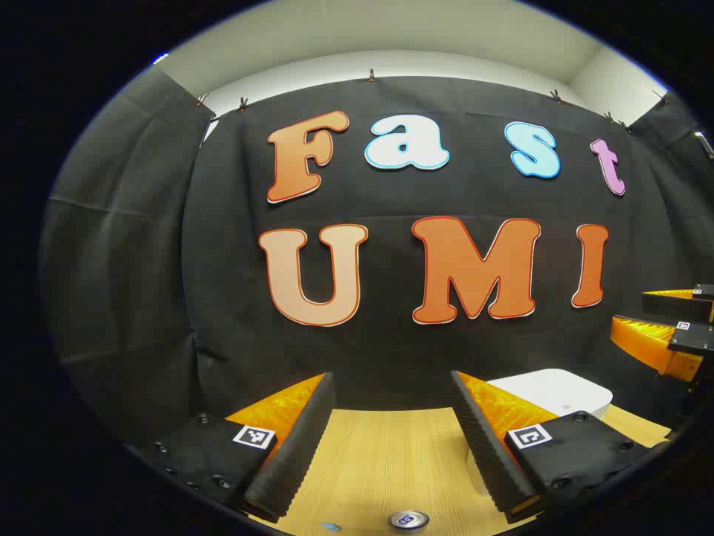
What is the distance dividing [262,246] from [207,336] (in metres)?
0.421

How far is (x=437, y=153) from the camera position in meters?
0.562

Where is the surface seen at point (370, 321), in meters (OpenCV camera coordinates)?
(0.032, 0.161, 0.618)

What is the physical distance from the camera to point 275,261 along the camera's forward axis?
0.664m

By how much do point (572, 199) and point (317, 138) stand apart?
0.829 m

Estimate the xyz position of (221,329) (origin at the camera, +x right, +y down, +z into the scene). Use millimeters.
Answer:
(-471, 230, 696)

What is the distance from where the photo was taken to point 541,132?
48.5cm

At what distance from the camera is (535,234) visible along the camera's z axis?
0.514 m

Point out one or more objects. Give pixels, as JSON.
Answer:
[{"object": "can", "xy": [408, 519]}]

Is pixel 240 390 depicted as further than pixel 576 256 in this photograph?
Yes

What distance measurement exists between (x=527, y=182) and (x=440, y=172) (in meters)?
0.272

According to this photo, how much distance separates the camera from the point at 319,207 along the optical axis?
24.99 inches

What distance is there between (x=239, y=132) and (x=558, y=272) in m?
1.225

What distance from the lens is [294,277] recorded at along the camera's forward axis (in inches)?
25.79

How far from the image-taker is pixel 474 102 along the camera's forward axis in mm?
530

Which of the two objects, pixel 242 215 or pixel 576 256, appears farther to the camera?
pixel 242 215

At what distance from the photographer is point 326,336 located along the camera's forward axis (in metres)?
0.642
